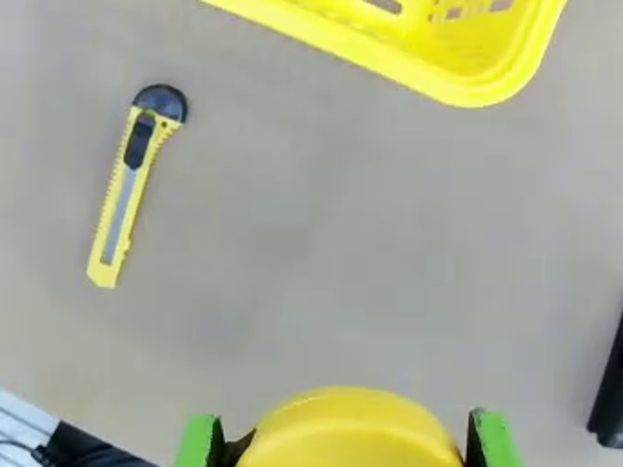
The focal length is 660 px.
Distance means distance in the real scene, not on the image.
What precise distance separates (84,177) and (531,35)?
0.323m

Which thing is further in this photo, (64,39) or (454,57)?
(64,39)

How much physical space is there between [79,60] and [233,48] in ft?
0.356

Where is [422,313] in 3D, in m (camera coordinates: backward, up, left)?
(-0.447, -0.055, -0.076)

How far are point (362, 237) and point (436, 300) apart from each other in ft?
0.223

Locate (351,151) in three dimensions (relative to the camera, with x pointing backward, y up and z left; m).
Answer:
(-0.427, 0.053, -0.026)

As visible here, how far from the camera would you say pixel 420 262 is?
1.443ft

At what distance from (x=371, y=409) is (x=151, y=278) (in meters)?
0.353

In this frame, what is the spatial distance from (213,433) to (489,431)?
0.056m

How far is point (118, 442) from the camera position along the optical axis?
1.580ft

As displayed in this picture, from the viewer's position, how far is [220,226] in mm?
441

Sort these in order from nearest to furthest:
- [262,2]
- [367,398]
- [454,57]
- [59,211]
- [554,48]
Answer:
[367,398]
[262,2]
[454,57]
[554,48]
[59,211]

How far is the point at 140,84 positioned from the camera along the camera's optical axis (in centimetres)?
42.4

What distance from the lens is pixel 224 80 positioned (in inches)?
16.59

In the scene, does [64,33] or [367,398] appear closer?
[367,398]

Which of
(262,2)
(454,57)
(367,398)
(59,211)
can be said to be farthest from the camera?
(59,211)

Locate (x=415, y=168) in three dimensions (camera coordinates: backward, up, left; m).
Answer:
(-0.427, 0.043, -0.068)

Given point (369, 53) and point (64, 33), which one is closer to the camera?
point (369, 53)

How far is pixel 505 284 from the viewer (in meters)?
0.440

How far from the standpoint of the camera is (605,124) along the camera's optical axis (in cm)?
41.3

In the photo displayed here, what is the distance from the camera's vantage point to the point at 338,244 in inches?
17.32

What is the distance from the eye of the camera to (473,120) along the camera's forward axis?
0.418 m

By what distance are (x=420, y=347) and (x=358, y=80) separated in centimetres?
18.8
